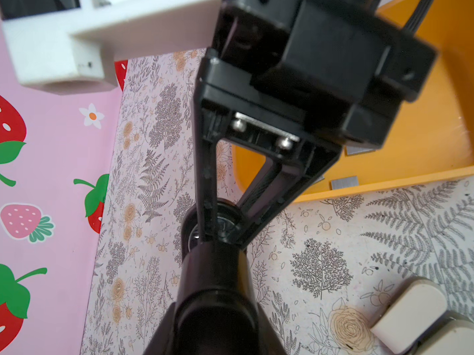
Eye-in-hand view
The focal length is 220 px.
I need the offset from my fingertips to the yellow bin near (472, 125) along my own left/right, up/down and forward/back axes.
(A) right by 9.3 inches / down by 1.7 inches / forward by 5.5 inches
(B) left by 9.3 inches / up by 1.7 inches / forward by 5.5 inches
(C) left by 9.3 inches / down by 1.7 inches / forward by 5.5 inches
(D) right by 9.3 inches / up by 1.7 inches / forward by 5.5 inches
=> (D)
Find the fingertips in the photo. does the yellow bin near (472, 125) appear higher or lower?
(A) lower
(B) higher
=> (B)
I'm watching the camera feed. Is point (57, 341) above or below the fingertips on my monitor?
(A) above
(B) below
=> (B)
